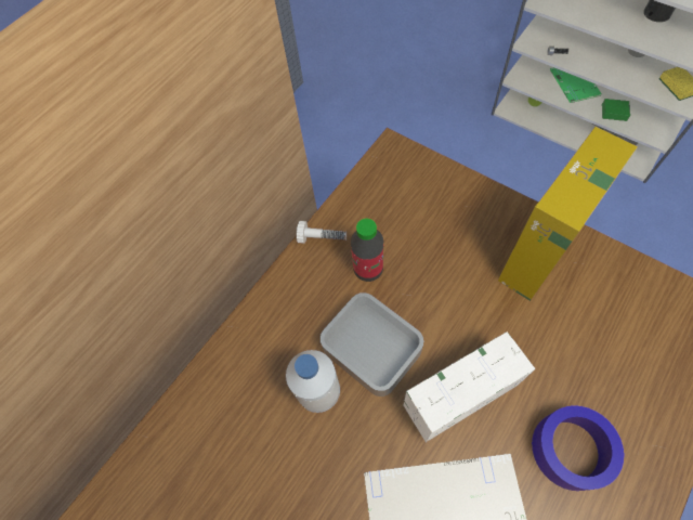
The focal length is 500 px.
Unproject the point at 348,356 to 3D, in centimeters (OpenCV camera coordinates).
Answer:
(0.3, 15.3, 78.9)

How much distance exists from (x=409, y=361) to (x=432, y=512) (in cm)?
20.5

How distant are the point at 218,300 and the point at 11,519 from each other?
0.630 metres

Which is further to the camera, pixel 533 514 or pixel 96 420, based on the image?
pixel 96 420

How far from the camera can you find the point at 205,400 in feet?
2.541

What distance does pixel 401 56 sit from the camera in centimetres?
227.7

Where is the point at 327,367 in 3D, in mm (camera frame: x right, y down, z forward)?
(-25, 144, 672)

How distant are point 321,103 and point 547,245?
1.684m

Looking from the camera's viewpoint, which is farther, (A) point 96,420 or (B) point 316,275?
(A) point 96,420

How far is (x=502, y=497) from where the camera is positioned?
690 mm

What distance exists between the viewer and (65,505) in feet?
3.944

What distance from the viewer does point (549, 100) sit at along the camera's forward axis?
1.884 metres

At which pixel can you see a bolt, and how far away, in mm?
(316, 233), 868 mm

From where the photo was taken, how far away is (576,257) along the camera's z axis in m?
0.847

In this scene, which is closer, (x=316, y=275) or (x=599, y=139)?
(x=599, y=139)

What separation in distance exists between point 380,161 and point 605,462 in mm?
611

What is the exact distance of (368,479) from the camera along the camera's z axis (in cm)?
71.0

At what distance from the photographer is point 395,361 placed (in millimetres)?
781

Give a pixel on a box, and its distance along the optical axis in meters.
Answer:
(467,386), 0.665 meters
